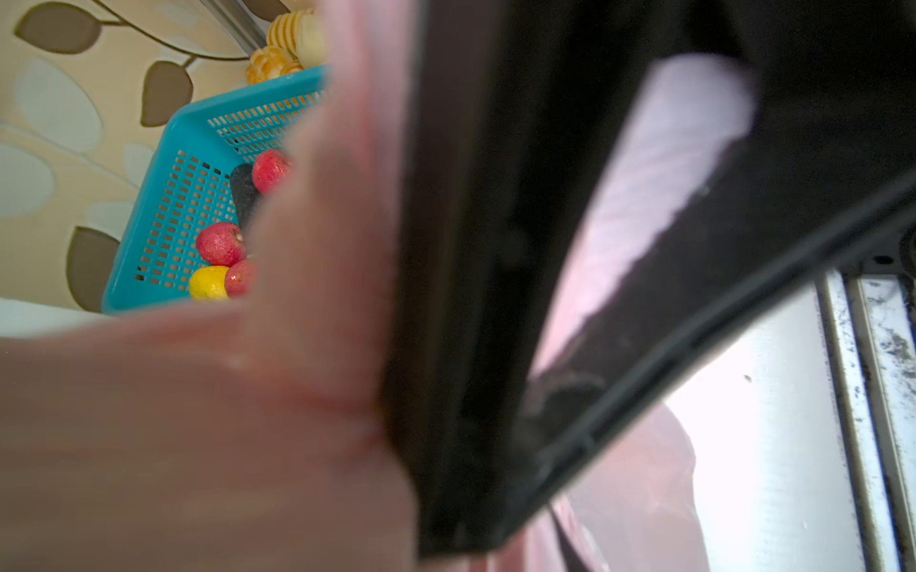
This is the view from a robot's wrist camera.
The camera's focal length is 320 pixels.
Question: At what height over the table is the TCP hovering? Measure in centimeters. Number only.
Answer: 19.7

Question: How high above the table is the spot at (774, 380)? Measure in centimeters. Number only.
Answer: 0.0

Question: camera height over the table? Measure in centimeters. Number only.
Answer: 29.7

